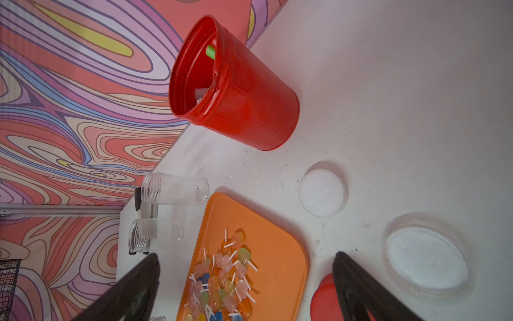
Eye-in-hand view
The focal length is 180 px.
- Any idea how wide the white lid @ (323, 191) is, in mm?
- I'd say 53mm.
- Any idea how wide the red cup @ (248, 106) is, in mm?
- I'd say 101mm.
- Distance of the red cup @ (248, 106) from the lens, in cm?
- That's 21.0cm.
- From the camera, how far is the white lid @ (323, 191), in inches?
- It's roughly 8.6in from the lens.
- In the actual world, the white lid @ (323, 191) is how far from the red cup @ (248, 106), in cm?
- Somewhere around 13.1cm.
